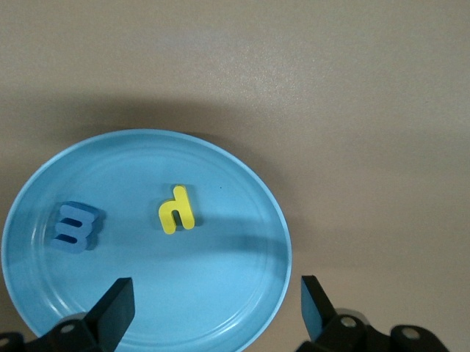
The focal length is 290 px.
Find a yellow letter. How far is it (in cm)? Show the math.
Location: (176, 209)
Edge pixels: (158, 214), (190, 205)
Span in the image = sqrt((190 - 158)^2 + (214 - 205)^2) = 33 px
Actual span: about 2.3 cm
Depth = focal length * actual span / span in the image = 290 * 2.3 / 33 = 20.2 cm
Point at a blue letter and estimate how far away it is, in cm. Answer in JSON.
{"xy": [75, 227], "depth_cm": 19.9}
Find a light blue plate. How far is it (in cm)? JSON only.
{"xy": [283, 235], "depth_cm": 20.4}
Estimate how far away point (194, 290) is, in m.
0.230
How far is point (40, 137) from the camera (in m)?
0.192
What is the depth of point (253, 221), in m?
0.216
